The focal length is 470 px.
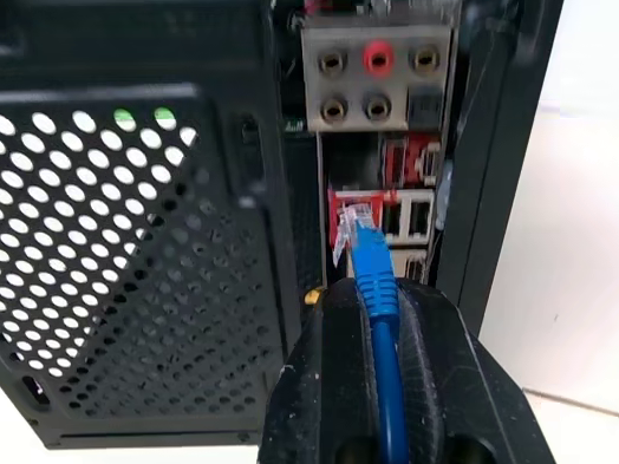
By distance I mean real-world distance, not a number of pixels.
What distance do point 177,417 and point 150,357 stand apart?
39 millimetres

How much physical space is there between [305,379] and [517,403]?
0.029 meters

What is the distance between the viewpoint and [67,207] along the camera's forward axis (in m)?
0.138

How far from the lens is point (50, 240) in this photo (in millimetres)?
145

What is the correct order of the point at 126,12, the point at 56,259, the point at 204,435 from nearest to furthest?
the point at 126,12, the point at 56,259, the point at 204,435

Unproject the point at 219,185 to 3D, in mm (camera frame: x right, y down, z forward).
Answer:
(-26, -13, 135)

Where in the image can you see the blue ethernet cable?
(385, 405)

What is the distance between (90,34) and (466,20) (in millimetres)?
88

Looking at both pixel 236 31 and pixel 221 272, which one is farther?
pixel 221 272

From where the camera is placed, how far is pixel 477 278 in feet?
0.510

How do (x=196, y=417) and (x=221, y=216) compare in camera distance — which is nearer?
(x=221, y=216)

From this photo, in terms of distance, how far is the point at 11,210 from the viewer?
0.138 meters

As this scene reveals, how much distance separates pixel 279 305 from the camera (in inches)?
6.42

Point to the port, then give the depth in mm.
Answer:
(340,203), 142 mm

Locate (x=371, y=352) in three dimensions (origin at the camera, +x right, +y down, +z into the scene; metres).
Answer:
(0.009, 0.018, 0.067)

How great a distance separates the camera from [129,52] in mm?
113

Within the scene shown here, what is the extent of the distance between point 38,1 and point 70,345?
0.388 feet

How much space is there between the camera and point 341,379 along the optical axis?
62 mm

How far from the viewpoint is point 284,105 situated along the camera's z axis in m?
0.123
